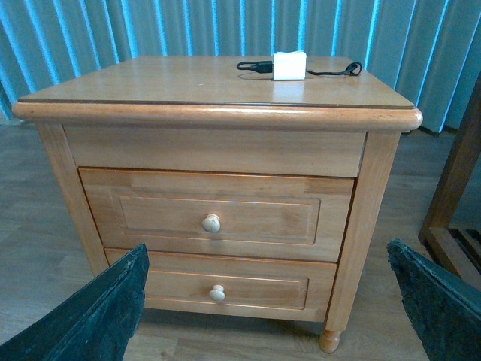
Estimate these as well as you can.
* **remaining fingertip advance to the knob at x=211, y=225:** 258 mm
* **fingertips to the white charger block:** 61 mm right, then 4 mm up, then 380 mm forward
* **fingers to the drawer at x=271, y=217 forward along the tool axis:** 265 mm
* **tool tip to the wooden nightstand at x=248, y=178:** 290 mm
* **lateral correction for the knob at x=211, y=225:** left
* **the drawer at x=271, y=217 side relative to gripper (left/right):** right
